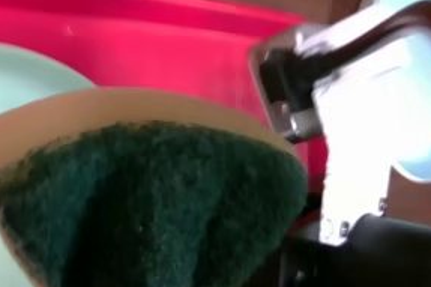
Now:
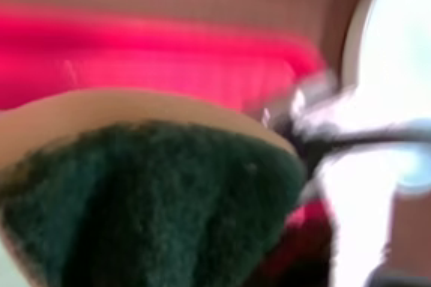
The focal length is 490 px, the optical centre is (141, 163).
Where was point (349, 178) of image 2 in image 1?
[338, 118]
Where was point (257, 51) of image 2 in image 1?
[260, 27]
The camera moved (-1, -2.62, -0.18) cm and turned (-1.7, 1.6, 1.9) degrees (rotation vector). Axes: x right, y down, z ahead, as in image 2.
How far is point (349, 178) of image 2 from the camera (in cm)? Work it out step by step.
Match in image 1: (338, 118)
Lens distortion: small
With the camera's turn undone = (338, 118) rotated by (1.7, -1.6, -1.9) degrees = (321, 98)
Parallax in y = 98 − 178 = -80 px
Pixels from centre = 98 − 163 = -65 px
Depth = (focal length × move down − pixels from centre × move ahead) ÷ parallax = (490 × (-2.62) − (-65) × (-0.18)) ÷ (-80) = (-1283.8 − 11.7) ÷ (-80) = -1295.5 ÷ (-80) = 16.2 cm
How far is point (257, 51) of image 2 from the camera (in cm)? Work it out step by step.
Match in image 1: (260, 27)
Lens distortion: small
With the camera's turn undone = (260, 27) rotated by (1.7, -1.6, -1.9) degrees = (242, 8)
Parallax in y = 8 − 51 = -43 px
Pixels from centre = 8 − 163 = -155 px
Depth = (focal length × move down − pixels from centre × move ahead) ÷ parallax = (490 × (-2.62) − (-155) × (-0.18)) ÷ (-43) = (-1283.8 − 27.9) ÷ (-43) = -1311.7 ÷ (-43) = 30.5 cm
